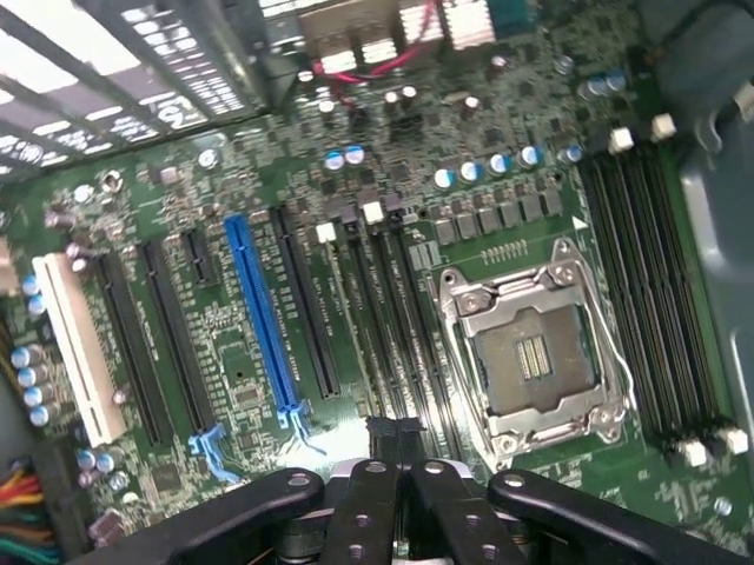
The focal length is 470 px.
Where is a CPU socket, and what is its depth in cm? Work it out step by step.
Location: (536, 354)
Edge pixels: (511, 273), (557, 441)
Apparent span = sqrt((557 - 511)**2 + (441 - 273)**2) = 174 px
Physical span ~ 8.3 cm
Depth = focal length * physical span / apparent span = 470 * 8.3 / 174 = 22.4 cm
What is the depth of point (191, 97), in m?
0.176
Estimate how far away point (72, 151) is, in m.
0.196
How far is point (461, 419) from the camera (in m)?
0.221
